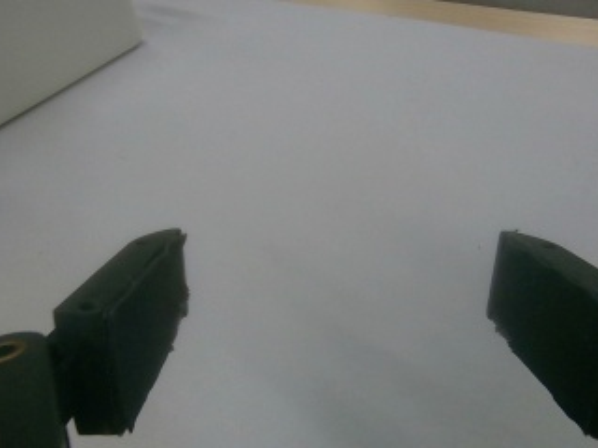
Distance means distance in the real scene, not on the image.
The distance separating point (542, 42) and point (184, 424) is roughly 37.2 cm.
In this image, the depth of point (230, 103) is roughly 32.6 cm.
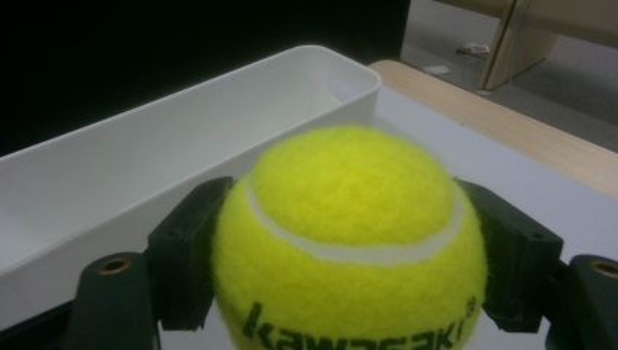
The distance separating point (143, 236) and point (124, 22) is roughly 90.3 cm.
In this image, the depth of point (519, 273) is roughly 6.7 cm.
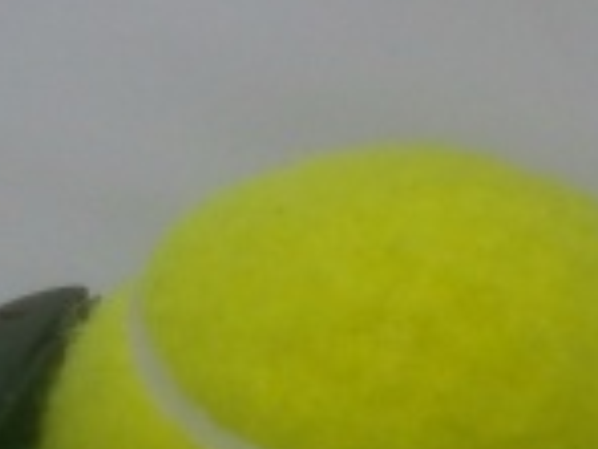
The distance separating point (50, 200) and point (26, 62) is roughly 3.5 cm.
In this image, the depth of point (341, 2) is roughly 18.7 cm.
